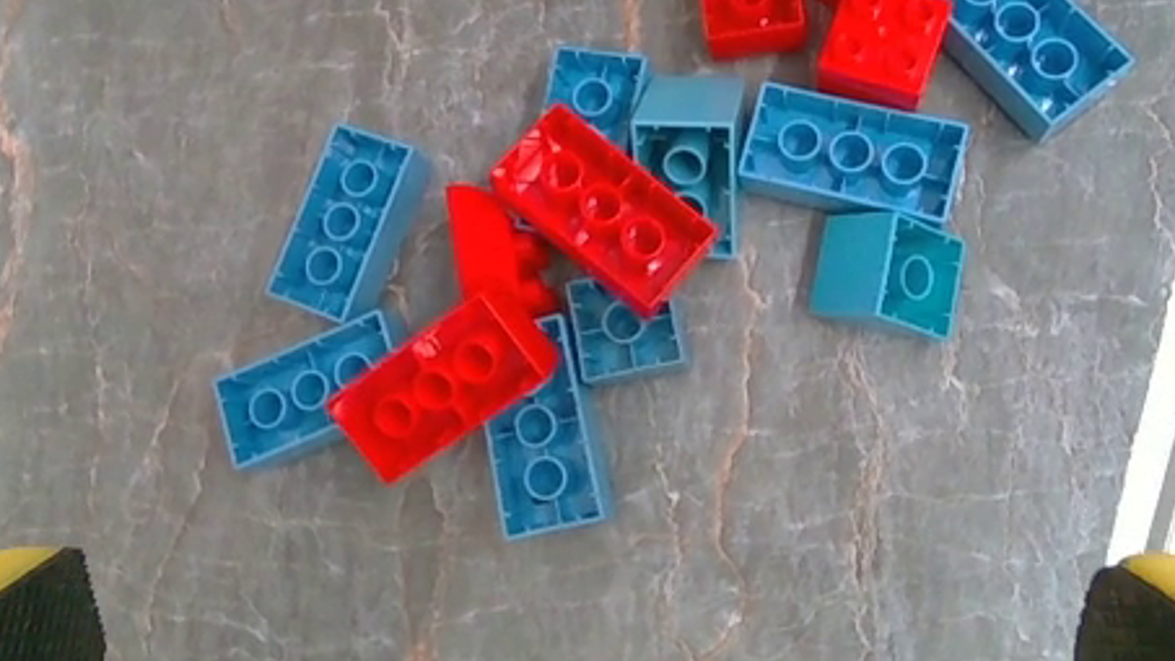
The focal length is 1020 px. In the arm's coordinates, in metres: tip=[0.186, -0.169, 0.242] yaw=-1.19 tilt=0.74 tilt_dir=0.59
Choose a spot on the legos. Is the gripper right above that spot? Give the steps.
Legos: pixel (616, 247)
Where the gripper would land: (740, 526)
Offset right in the image ~ -0.030 m
Offset up in the image ~ 0.081 m
Image right, in the arm's axes = (cos(yaw), sin(yaw)) = (cos(-1.19), sin(-1.19)) = (0.372, -0.928)
Image up, in the arm's axes = (-sin(yaw), cos(yaw)) = (0.928, 0.372)
Move = offset right * image right + offset up * image up = -0.030 * (0.372, -0.928) + 0.081 * (0.928, 0.372) = (0.064, 0.058) m
Target = tip + move = (0.186, -0.169) + (0.064, 0.058) = (0.250, -0.111) m
Distance to move = sqrt(0.064**2 + 0.058**2) = 0.086 m
Lined up (within 0.02 m)? 0.086 >= 0.02, so no
